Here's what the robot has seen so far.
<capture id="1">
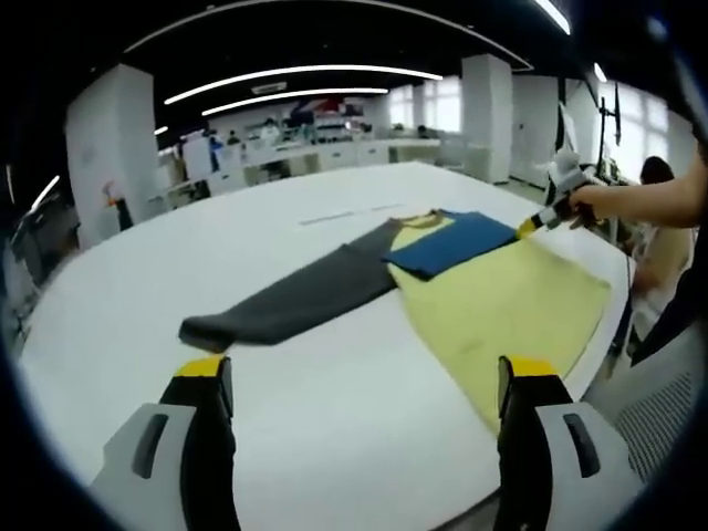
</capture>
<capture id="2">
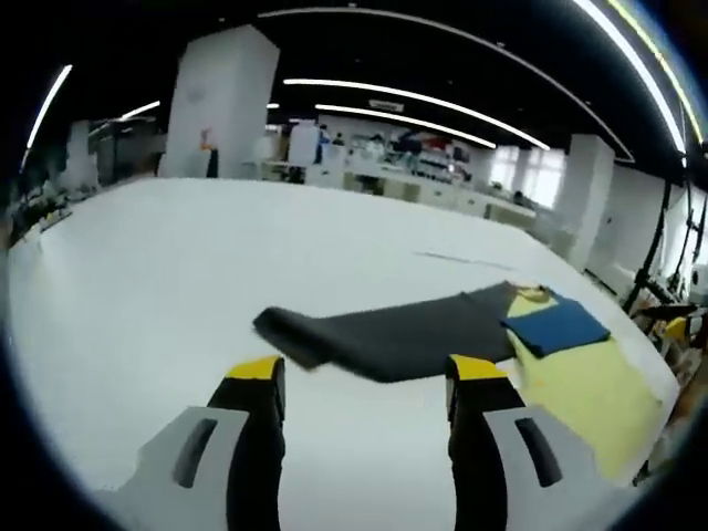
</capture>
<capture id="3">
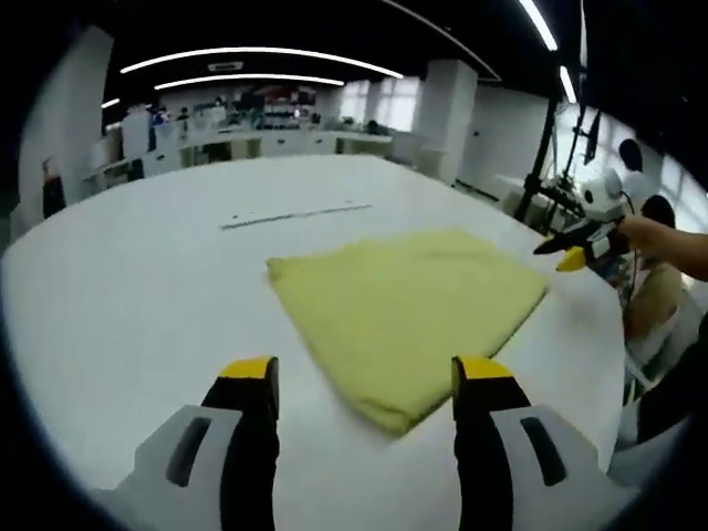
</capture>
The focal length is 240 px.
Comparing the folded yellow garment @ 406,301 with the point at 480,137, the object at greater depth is the point at 480,137.
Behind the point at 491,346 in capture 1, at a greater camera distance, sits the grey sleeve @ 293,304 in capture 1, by 78 millimetres.
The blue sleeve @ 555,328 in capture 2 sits 282 millimetres from the camera.
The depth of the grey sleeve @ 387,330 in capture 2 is 259 millimetres.
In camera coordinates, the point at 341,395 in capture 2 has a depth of 173 millimetres.
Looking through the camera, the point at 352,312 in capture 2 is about 280 millimetres away.
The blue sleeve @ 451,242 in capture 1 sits 403 millimetres from the camera.
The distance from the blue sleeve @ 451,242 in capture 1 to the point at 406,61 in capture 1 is 5940 millimetres.
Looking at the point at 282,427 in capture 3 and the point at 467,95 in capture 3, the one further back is the point at 467,95 in capture 3.
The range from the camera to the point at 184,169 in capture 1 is 1785 millimetres.
